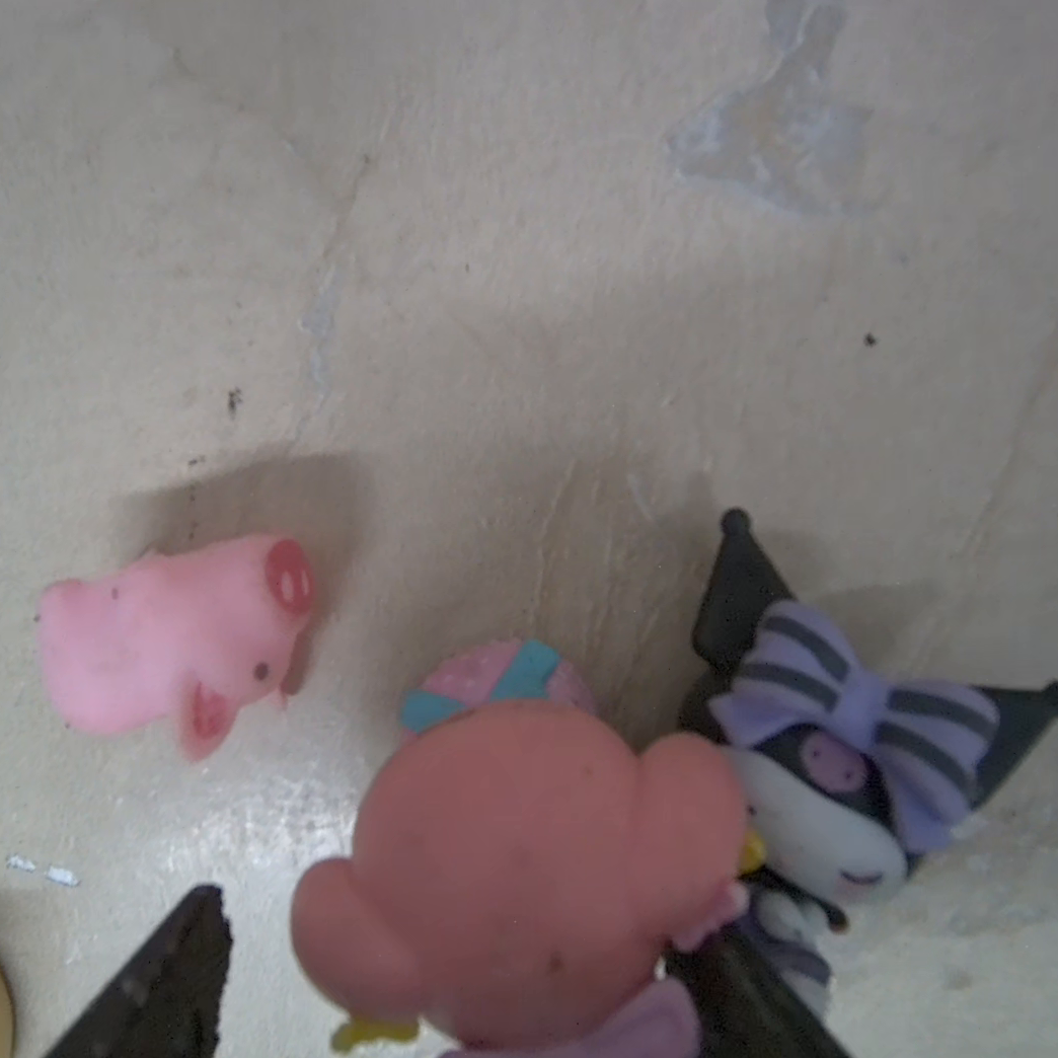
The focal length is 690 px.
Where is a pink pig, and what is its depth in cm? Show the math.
Pixel: (174, 646)
Edge pixels: (44, 680), (307, 632)
Apparent size = √((307 − 44)² + (680 − 632)²) = 267 px
Actual size ≈ 4.3 cm
Distance from the camera = focal length × actual size ÷ apparent size = 690 × 4.3 ÷ 267 = 11.1 cm
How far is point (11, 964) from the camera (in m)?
0.15
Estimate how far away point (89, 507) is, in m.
0.14
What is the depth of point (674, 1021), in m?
0.07
